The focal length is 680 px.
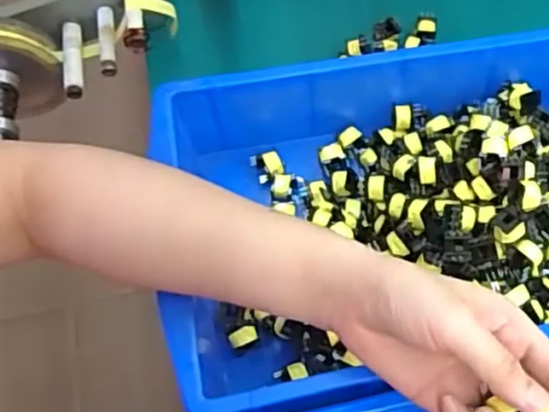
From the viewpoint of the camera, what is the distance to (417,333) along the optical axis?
31.0 cm

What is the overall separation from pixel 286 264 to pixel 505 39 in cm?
25.7

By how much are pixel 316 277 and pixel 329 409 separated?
0.105 m

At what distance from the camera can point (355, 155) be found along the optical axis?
1.744 ft

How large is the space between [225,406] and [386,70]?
262 mm

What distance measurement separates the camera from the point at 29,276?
1316mm

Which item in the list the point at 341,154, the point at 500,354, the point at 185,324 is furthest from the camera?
the point at 341,154

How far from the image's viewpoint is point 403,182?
0.487 metres

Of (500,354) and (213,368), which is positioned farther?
(213,368)

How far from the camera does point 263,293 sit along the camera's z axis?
37.2 cm

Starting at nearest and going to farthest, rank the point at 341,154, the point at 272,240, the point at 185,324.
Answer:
the point at 272,240 → the point at 185,324 → the point at 341,154

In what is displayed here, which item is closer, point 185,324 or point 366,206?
point 185,324

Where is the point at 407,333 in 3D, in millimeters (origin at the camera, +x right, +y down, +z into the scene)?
(63, 60, 313)

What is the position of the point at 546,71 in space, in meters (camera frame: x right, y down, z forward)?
(0.223, -0.112, 0.531)

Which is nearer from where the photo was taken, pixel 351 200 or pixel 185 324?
pixel 185 324

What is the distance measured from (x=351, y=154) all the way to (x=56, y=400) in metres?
0.951

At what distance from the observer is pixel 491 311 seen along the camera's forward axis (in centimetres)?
31.9

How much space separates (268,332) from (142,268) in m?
0.122

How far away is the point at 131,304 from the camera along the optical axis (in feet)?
4.278

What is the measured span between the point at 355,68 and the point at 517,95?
0.122m

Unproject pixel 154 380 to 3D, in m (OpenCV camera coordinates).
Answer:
(-0.207, 0.314, 1.283)

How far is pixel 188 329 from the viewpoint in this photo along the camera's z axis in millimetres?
408

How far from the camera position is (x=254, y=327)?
1.579ft
